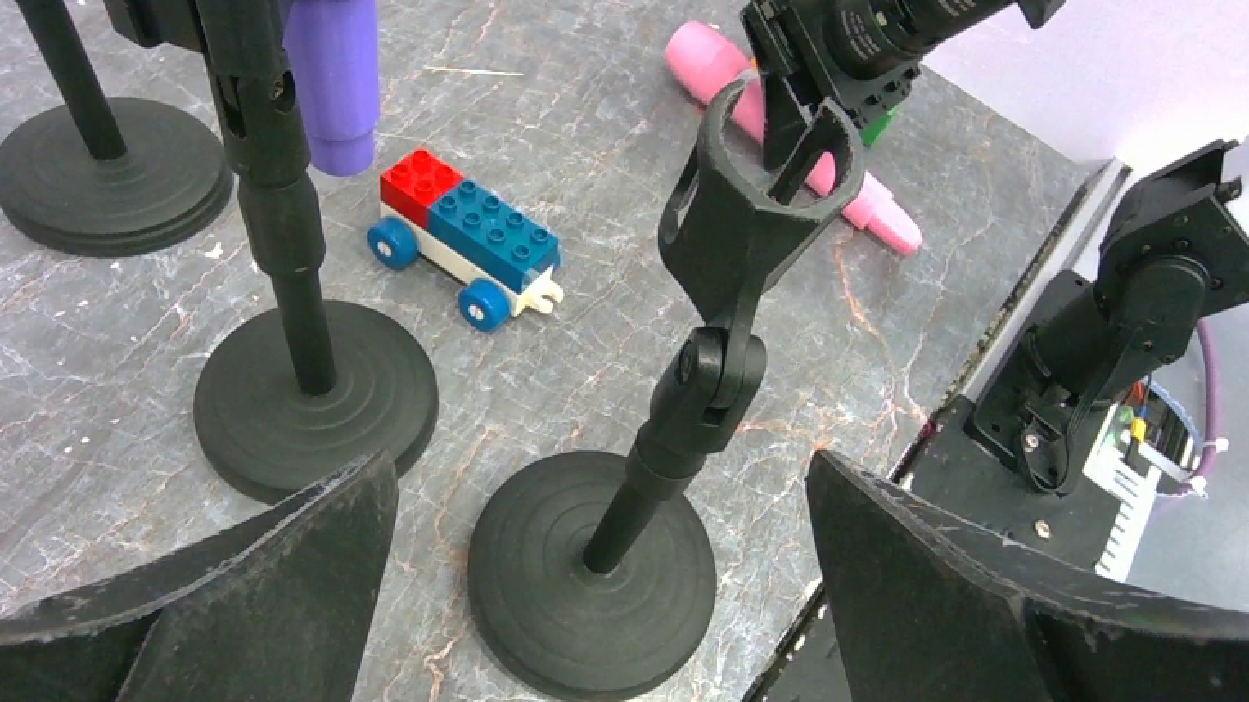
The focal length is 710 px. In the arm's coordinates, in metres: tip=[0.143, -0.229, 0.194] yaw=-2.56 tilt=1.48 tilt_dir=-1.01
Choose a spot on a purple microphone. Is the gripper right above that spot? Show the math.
Purple microphone: at (333, 23)
Where the gripper would land: (516, 657)
Offset right in the image: about -0.083 m
Offset up in the image: about 0.142 m
Image right, in the arm's axes = (cos(yaw), sin(yaw)) = (cos(-2.56), sin(-2.56)) = (-0.836, -0.549)
Image up, in the arm's axes = (-sin(yaw), cos(yaw)) = (0.549, -0.836)
Move = offset right * image right + offset up * image up = -0.083 * (-0.836, -0.549) + 0.142 * (0.549, -0.836) = (0.147, -0.073) m
Target = tip + move = (0.143, -0.229) + (0.147, -0.073) = (0.290, -0.302) m
Length of the move = sqrt(0.147^2 + (-0.073)^2) = 0.164 m
Lined up (within 0.02 m)? 0.164 >= 0.02, so no
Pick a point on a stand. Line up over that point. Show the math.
Stand: at (112, 174)
Where the gripper would land: (516, 657)
Offset right in the image: about -0.228 m
Offset up in the image: about 0.229 m
Image right, in the arm's axes = (cos(yaw), sin(yaw)) = (cos(-2.56), sin(-2.56)) = (-0.836, -0.549)
Image up, in the arm's axes = (-sin(yaw), cos(yaw)) = (0.549, -0.836)
Move = offset right * image right + offset up * image up = -0.228 * (-0.836, -0.549) + 0.229 * (0.549, -0.836) = (0.316, -0.066) m
Target = tip + move = (0.143, -0.229) + (0.316, -0.066) = (0.459, -0.295) m
Length of the move = sqrt(0.316^2 + (-0.066)^2) = 0.323 m
Already lined up (within 0.02 m)? 0.323 >= 0.02, so no
